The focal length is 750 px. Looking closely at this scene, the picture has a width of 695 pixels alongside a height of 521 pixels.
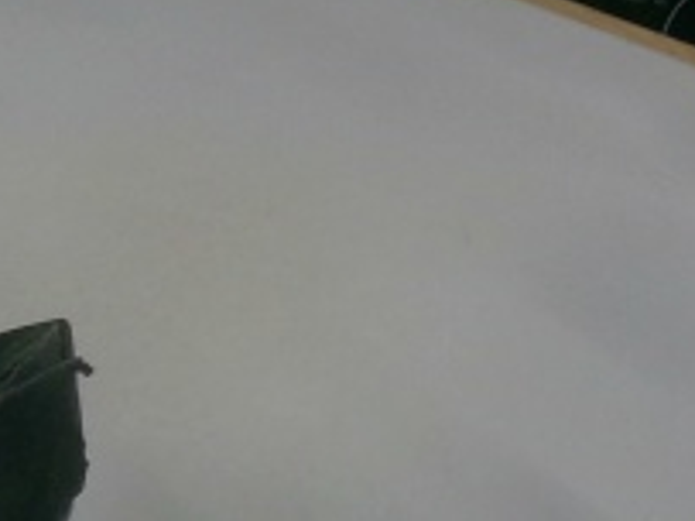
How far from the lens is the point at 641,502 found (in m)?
0.178

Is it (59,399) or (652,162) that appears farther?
(652,162)

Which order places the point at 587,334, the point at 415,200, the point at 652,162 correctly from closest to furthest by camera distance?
1. the point at 587,334
2. the point at 415,200
3. the point at 652,162

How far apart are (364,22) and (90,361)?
296 millimetres

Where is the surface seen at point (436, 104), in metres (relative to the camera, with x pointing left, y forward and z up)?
(-0.042, 0.354, 0.073)

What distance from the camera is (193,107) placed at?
329 millimetres

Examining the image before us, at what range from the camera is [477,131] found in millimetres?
336

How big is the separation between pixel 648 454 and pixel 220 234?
15.0cm

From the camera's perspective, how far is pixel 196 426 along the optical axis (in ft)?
0.612

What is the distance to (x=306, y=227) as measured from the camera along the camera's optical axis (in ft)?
0.861

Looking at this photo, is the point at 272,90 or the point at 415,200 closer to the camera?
the point at 415,200

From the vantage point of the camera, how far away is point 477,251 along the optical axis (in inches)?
10.25

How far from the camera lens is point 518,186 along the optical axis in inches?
11.81

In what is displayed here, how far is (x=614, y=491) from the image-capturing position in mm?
180

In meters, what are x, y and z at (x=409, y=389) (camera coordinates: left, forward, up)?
(-0.017, 0.203, -0.035)

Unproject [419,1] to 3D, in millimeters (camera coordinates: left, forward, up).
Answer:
(-45, 474, 161)

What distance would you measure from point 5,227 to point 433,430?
15.5 cm

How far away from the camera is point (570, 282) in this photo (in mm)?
250

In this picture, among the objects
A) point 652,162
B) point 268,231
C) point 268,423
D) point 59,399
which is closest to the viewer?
point 59,399

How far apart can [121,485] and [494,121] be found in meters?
0.243

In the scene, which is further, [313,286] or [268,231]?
[268,231]

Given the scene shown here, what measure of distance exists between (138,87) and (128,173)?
7.5 cm

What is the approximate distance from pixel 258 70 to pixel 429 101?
8.4 centimetres
